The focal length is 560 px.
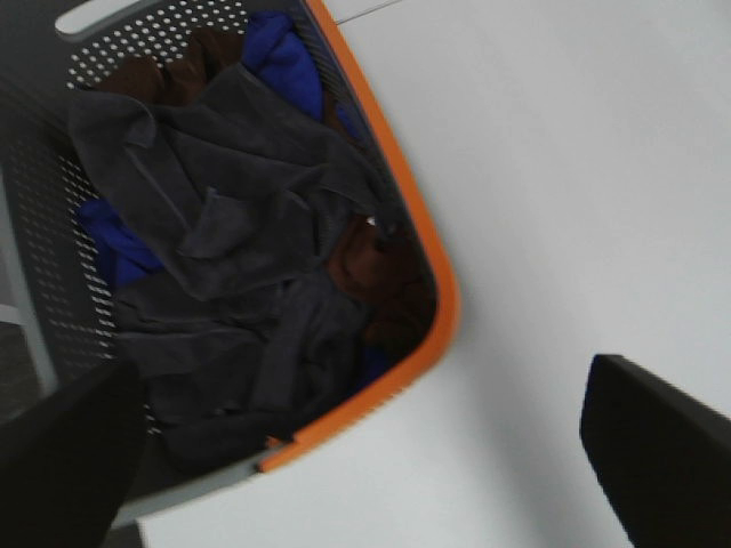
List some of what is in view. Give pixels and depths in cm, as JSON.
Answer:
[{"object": "dark charcoal terry towel", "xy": [227, 217], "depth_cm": 41.5}, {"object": "bright blue cloth", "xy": [281, 64], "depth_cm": 48.3}, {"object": "brown cloth", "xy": [376, 268], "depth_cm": 39.9}]

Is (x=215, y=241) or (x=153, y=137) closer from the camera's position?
(x=215, y=241)

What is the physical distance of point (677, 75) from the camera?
0.52 m

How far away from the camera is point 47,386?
0.36 m

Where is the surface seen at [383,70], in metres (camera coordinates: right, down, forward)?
(0.020, -0.179, 0.566)

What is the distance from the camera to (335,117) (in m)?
0.48

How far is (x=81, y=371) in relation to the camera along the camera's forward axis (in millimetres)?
388

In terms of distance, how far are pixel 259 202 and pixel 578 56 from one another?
1.088 ft

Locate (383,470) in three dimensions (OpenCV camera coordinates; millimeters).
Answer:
(16, 181, 462)

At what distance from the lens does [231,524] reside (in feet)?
1.55

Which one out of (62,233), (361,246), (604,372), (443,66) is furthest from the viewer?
(443,66)

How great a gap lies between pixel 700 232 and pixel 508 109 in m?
0.20

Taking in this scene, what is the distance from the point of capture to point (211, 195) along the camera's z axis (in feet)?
1.31

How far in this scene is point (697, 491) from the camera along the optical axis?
8.6 cm

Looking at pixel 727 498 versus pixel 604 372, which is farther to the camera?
pixel 604 372

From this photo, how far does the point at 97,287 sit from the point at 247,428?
6.87 inches

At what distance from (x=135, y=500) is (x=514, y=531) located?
0.28 metres

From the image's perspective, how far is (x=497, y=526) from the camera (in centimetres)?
43.7
